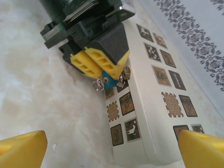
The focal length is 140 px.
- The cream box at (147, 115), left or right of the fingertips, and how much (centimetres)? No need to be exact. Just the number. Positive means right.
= 4
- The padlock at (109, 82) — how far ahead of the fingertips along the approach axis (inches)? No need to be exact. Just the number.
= 4
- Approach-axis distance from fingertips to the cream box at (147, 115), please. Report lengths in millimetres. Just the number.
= 62
